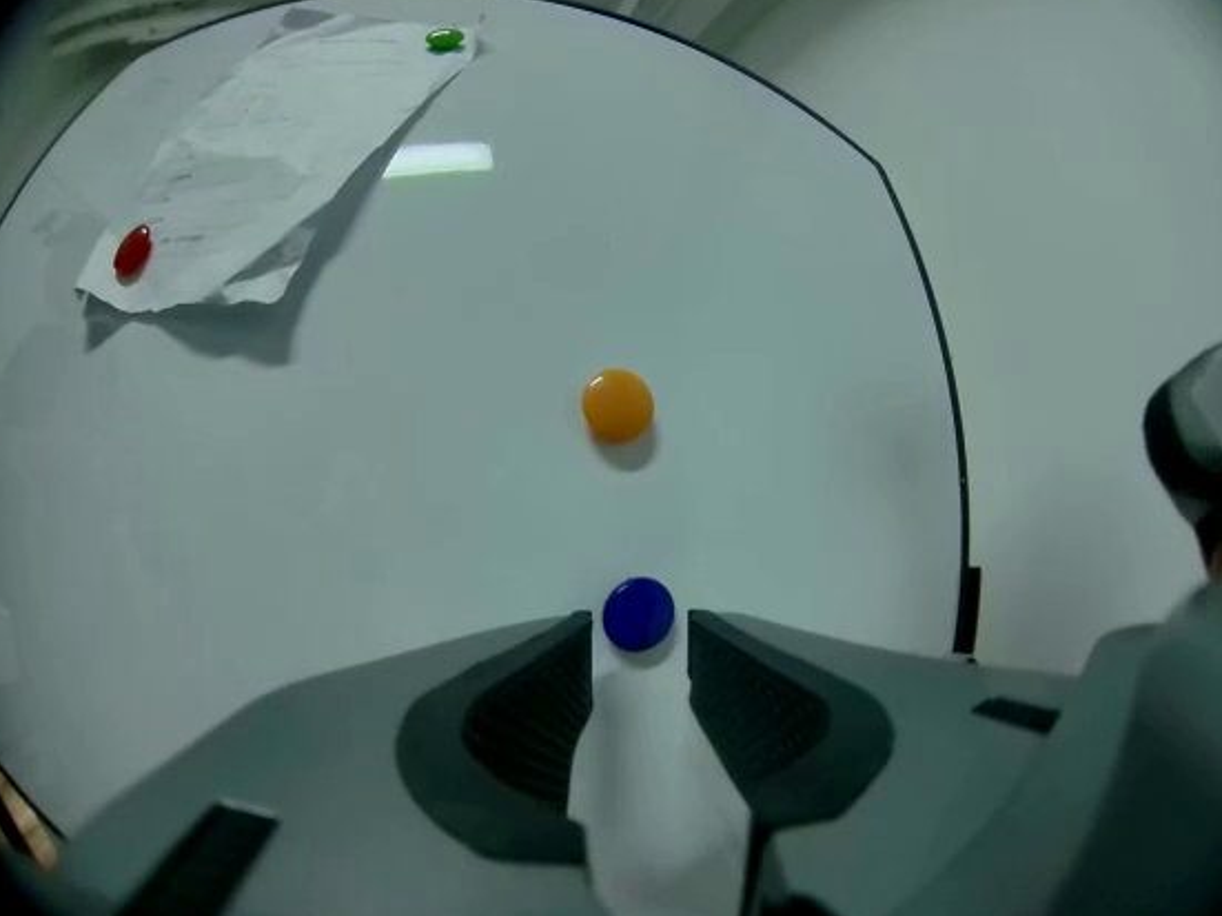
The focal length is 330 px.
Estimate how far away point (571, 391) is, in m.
0.131
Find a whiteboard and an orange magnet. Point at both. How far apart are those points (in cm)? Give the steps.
Whiteboard: at (770, 256), depth ≈ 19.3 cm
Orange magnet: at (619, 402), depth ≈ 12.7 cm
Difference in the image plane ≈ 14.1 cm
Depth difference = 19.3 - 12.7 = 6.6 cm
Total distance = √(difference in the image plane² + depth difference²) = √(14.1² + 6.6²) = 15.6 cm
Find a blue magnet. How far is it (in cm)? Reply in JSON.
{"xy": [639, 617], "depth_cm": 12.0}
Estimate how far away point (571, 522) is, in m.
0.123
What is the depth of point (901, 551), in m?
0.199
